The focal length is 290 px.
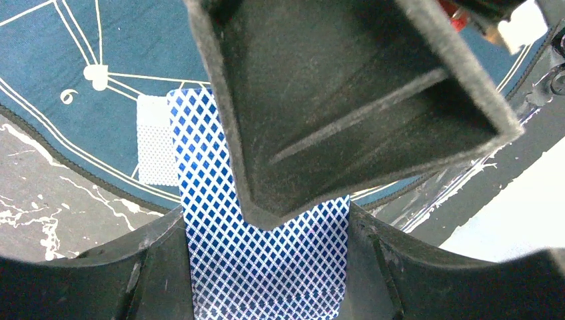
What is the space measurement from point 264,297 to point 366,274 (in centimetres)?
4.3

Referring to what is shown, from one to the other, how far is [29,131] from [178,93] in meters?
0.259

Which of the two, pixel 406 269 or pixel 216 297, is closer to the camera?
pixel 406 269

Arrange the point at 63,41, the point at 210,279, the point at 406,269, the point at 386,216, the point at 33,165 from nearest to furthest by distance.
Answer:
1. the point at 406,269
2. the point at 210,279
3. the point at 63,41
4. the point at 33,165
5. the point at 386,216

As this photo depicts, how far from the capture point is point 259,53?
5.9 cm

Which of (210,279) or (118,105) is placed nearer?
(210,279)

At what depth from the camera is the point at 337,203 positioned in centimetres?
11.2

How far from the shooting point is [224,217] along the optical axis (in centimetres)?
10.3

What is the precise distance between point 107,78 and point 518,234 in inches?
20.03

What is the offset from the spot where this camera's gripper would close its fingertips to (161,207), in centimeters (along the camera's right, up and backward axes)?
(-11.8, -2.8, -15.0)

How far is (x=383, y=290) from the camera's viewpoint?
0.079m

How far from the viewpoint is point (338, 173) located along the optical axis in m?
0.078

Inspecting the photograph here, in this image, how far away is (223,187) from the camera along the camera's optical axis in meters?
0.101

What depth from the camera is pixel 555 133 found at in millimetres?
330

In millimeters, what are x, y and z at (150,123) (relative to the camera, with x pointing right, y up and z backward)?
(-119, 37, -268)

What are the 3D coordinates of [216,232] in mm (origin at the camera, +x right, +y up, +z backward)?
(-22, -25, -104)

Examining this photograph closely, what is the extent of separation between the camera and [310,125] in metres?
0.067

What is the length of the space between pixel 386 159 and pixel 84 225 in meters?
0.329

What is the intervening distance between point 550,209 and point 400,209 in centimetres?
20.6

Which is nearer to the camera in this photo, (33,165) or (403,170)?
(403,170)

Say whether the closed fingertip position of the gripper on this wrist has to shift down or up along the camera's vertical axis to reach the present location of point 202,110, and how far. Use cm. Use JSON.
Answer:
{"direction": "up", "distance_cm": 3.5}

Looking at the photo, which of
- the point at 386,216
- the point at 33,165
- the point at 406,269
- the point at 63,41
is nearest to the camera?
the point at 406,269

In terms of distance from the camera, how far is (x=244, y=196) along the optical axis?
0.082 meters

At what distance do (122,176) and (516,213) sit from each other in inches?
18.29

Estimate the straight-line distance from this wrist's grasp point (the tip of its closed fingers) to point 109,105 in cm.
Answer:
19.9

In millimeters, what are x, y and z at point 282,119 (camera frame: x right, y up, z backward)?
(1, 10, -68)

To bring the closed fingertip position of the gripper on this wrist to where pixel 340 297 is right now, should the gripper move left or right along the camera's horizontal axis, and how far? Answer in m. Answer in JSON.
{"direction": "right", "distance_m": 0.030}
